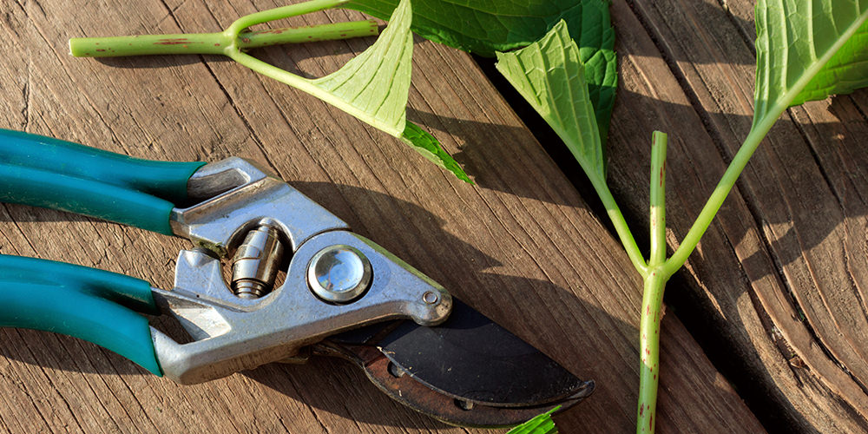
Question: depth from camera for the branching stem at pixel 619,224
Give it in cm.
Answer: around 21.3cm

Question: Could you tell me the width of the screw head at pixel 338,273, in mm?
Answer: around 14mm

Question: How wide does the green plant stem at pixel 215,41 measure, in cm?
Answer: around 0.5cm

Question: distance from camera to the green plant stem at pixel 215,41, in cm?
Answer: around 22.3cm

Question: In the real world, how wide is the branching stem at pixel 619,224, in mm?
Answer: around 3mm

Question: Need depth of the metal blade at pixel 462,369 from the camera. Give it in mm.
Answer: around 193mm

